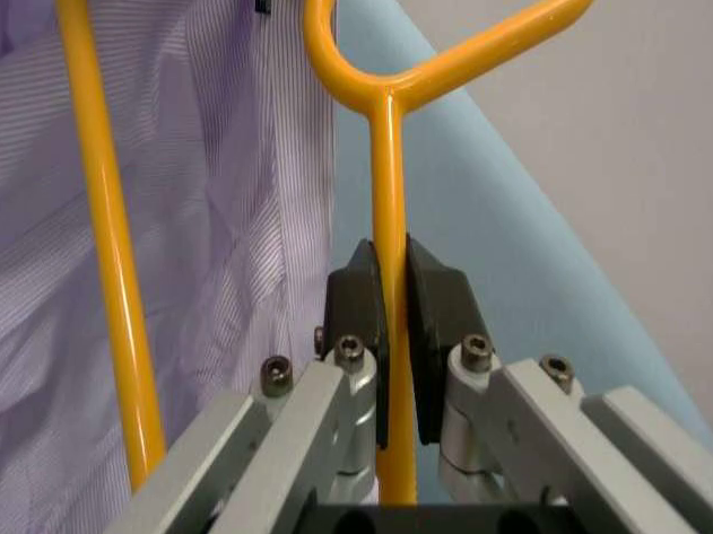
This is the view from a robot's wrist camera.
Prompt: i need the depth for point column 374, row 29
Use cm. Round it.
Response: 45

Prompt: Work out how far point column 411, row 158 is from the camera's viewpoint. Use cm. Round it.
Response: 45

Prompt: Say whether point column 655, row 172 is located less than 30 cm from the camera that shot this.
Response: No.

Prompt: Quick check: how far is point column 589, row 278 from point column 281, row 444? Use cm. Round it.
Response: 48

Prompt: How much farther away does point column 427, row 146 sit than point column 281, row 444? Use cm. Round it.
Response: 38

